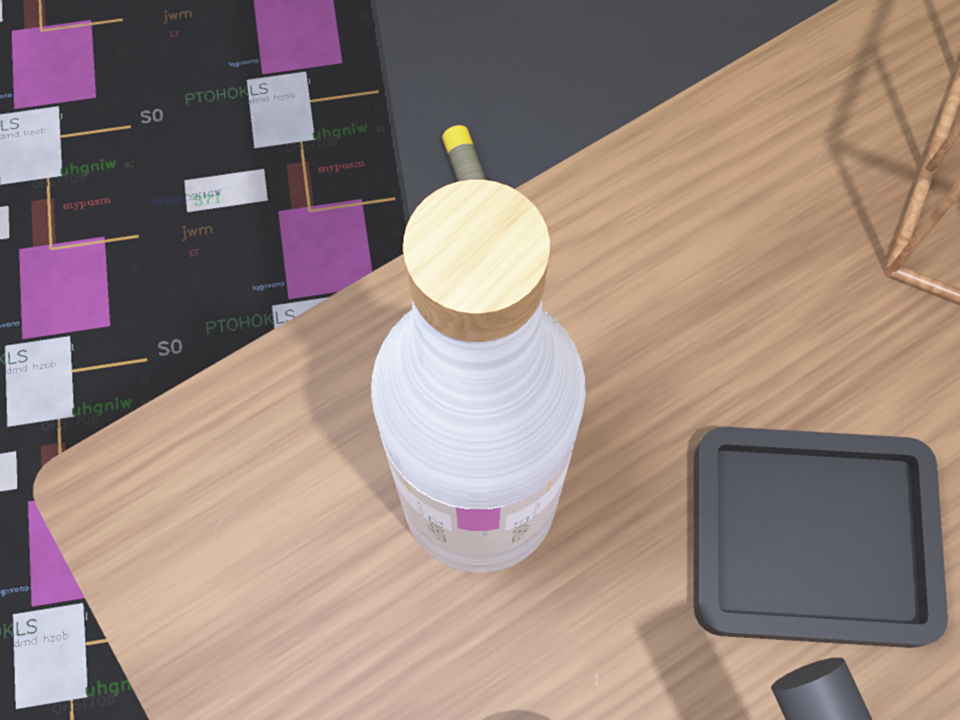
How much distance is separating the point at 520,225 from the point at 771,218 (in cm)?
28.3

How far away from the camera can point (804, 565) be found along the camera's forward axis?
44.6cm

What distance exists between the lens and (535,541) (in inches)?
16.99

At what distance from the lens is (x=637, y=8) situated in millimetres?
534

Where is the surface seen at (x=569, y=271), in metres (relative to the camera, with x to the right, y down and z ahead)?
(0.037, -0.037, 0.490)

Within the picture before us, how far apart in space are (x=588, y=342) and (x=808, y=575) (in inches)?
4.91

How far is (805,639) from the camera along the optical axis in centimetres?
43.4

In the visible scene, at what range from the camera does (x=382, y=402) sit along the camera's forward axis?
31.8 cm

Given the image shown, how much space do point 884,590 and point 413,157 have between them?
0.26 m

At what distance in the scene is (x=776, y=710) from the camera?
43.2 centimetres

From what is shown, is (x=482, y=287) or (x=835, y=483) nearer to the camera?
(x=482, y=287)

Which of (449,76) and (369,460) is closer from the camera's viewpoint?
(369,460)

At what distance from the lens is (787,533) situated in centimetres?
45.0

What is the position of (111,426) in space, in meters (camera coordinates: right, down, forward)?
(-0.147, 0.027, 0.468)

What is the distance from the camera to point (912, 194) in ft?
1.63
